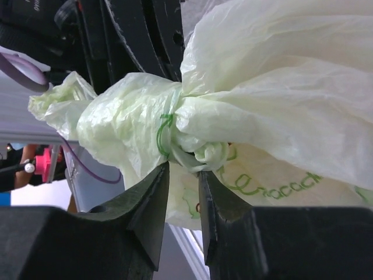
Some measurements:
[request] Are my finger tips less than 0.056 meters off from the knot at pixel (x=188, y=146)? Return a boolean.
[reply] True
